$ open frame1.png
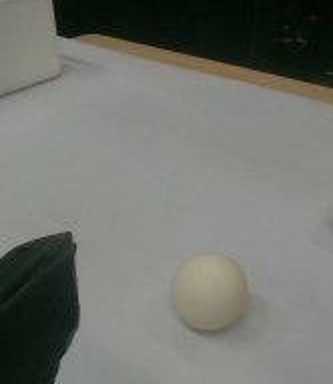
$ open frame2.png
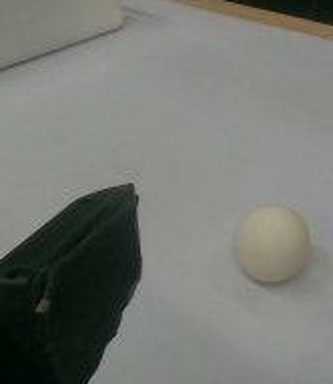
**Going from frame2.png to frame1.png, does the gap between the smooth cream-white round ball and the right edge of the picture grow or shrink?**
grow

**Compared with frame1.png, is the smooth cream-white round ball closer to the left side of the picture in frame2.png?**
no

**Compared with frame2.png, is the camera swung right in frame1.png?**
yes

